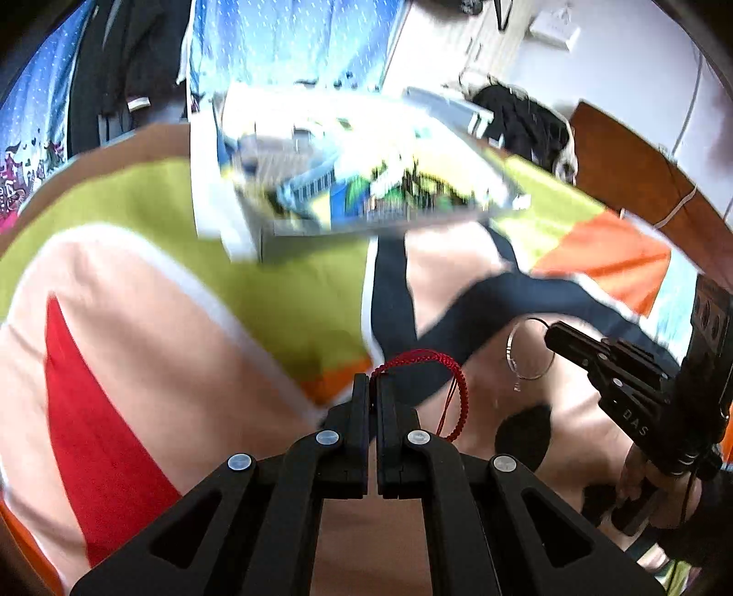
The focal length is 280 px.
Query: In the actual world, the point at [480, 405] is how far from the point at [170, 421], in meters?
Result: 0.23 metres
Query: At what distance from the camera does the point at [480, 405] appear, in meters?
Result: 0.21 metres
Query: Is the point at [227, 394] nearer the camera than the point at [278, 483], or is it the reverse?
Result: the point at [278, 483]
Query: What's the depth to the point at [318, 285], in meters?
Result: 0.19 metres
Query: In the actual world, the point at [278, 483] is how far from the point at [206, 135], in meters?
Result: 0.30 metres
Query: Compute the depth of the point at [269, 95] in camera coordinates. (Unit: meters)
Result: 0.25 metres
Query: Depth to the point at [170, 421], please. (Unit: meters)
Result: 0.12 metres
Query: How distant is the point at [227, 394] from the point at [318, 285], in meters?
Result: 0.09 metres
